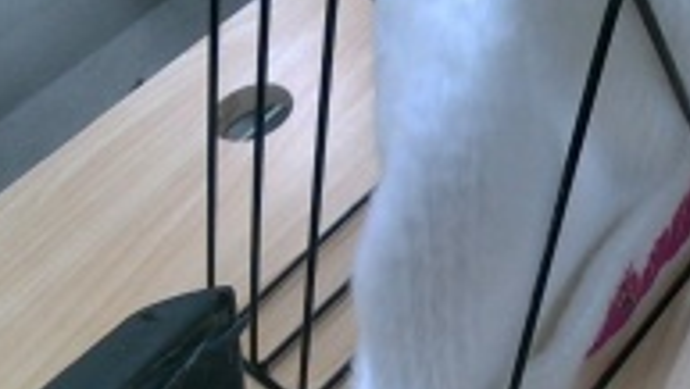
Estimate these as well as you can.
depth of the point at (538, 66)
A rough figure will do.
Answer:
0.18 m
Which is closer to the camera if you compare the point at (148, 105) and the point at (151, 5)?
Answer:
the point at (148, 105)
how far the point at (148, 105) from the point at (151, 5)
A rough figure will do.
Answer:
1.31 m
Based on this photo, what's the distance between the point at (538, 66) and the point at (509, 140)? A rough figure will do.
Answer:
0.02 m
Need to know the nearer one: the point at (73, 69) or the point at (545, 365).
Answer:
the point at (545, 365)
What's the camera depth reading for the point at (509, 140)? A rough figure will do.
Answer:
0.18 m
